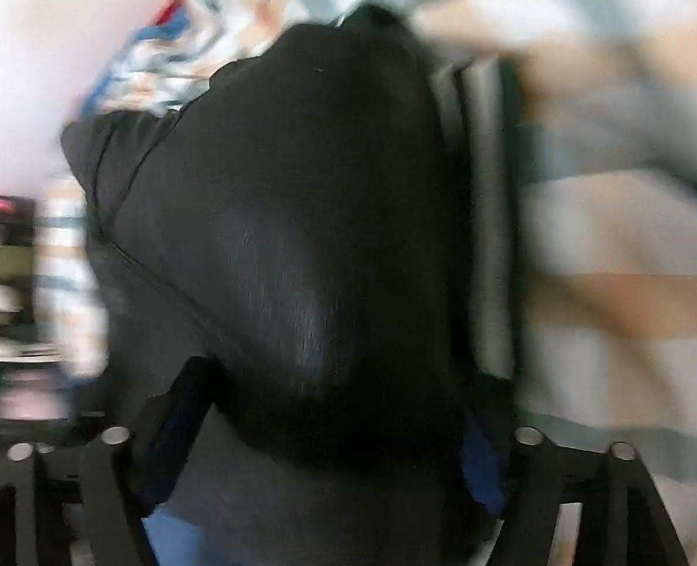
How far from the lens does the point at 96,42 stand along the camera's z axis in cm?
39.8

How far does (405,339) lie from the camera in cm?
8.3

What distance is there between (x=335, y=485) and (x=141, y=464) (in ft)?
0.154

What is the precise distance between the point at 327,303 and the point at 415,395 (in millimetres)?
31

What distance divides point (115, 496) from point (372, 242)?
0.077 meters

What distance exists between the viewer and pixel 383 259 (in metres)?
0.082

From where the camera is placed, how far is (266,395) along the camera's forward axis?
0.289ft

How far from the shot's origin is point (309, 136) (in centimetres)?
8.5

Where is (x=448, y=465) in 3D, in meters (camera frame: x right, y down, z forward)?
(0.026, 0.047, 0.081)

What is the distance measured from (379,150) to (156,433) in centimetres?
8.6

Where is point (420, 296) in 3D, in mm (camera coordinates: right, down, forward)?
(17, 3, 85)

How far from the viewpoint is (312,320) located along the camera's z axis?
80 mm

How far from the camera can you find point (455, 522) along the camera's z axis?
7.8 centimetres

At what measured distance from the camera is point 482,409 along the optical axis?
0.077 m

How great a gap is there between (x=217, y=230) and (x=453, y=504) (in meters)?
0.097

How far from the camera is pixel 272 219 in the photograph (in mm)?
83

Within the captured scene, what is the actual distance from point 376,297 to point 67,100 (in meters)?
0.812

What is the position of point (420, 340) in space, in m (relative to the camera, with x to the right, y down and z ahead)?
(0.017, 0.014, 0.084)
